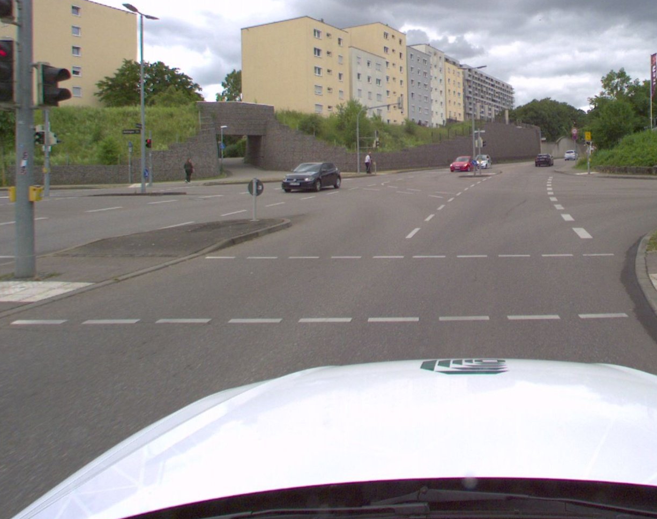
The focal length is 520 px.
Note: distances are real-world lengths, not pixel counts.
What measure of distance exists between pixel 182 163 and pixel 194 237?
32.5m

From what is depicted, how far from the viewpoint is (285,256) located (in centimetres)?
928

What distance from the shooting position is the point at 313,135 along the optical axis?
47287 millimetres

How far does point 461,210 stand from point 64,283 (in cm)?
1094

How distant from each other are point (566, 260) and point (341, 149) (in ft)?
134

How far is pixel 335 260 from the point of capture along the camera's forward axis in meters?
8.66

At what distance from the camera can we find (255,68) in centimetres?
7603

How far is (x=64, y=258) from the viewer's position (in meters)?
9.88

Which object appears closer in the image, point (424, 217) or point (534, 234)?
point (534, 234)

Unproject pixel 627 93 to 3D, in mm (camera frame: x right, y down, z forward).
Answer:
(29614, -15912, 45088)

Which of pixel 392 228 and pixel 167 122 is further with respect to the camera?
pixel 167 122

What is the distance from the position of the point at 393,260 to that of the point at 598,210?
9.06m

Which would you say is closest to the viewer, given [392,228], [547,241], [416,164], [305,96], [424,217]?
[547,241]

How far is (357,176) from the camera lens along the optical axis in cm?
3958

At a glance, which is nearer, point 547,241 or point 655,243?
point 655,243

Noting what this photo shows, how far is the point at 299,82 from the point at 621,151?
47.2 m

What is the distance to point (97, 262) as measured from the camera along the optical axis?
936cm

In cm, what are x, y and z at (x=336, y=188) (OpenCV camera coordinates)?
(54, -378, 2851)

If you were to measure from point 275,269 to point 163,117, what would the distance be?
141 ft

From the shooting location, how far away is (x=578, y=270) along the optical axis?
22.6 ft

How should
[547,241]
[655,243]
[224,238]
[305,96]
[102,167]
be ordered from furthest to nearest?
[305,96] > [102,167] > [224,238] > [547,241] > [655,243]

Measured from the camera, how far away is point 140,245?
10.5m

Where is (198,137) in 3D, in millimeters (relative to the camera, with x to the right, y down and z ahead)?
(-9680, -9472, 42868)
